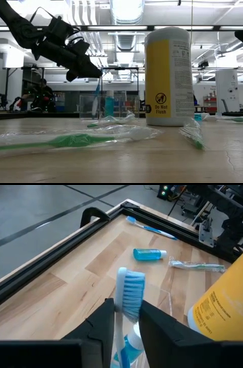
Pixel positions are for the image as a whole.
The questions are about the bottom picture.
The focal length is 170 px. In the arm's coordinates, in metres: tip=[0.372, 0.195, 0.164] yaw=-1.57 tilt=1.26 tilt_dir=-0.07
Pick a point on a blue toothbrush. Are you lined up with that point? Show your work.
Blue toothbrush: pixel (131, 292)
Where the gripper would land if lowered straight down: (126, 306)
Offset right in the image ≈ -0.001 m
Offset up in the image ≈ 0.001 m
Image right, in the arm's axes = (cos(yaw), sin(yaw)) = (cos(-1.57), sin(-1.57)) = (0.001, -1.000)
Image up, in the arm's axes = (-sin(yaw), cos(yaw)) = (1.000, 0.001)
Move = offset right × image right + offset up × image up = -0.001 × (0.001, -1.000) + 0.001 × (1.000, 0.001) = (0.001, 0.001) m
Target = tip + move = (0.372, 0.195) + (0.001, 0.001) = (0.373, 0.196) m
Length of the move = √(0.001² + 0.001²) = 0.001 m
Lined up (within 0.02 m)? 0.001 < 0.02, so yes
